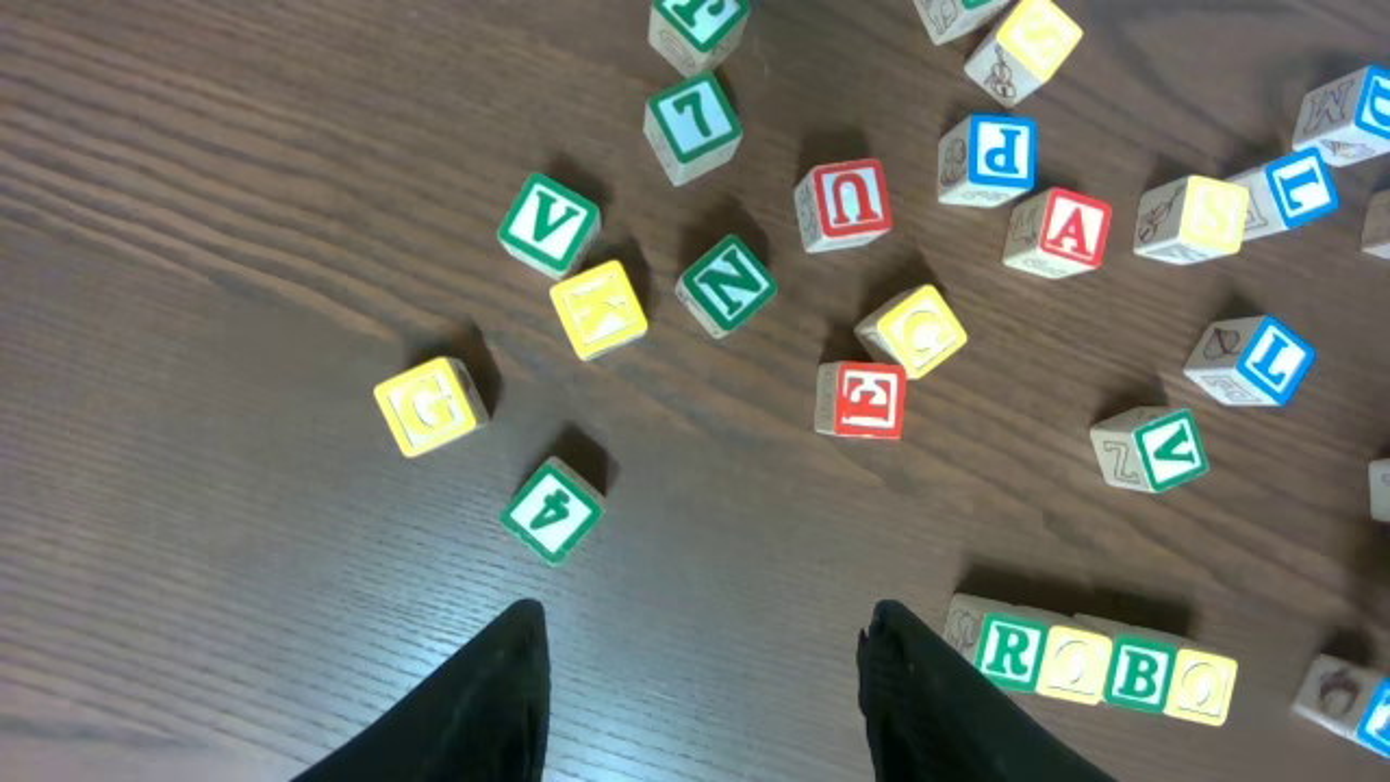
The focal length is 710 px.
<question>Moving the center of a region of interest from the yellow cube @ (596, 300) over to the pale yellow-faced cube @ (908, 333), is the horizontal move to the right or left?</question>
<answer>right</answer>
<question>To give the yellow cube @ (596, 300) more sideways clearance from the pale yellow-faced cube @ (908, 333), which way should the yellow cube @ (596, 300) be slid in the image, right or left?</question>
<answer>left</answer>
